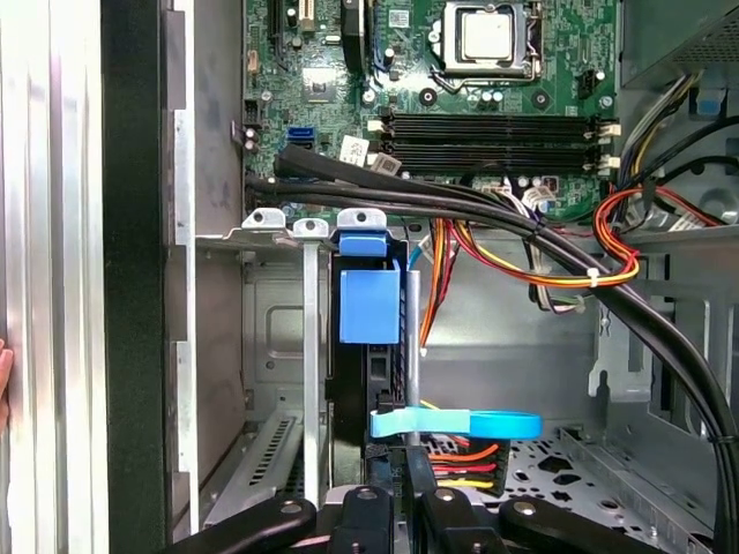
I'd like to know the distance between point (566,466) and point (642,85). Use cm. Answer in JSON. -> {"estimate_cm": 25.4}
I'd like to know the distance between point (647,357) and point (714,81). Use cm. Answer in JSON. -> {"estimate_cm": 19.1}
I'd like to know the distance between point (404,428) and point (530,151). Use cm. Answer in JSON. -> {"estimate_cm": 21.2}
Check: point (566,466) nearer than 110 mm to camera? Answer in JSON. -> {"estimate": false}
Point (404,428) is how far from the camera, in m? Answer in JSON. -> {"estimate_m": 0.159}
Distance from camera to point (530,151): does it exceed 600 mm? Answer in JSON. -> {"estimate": false}
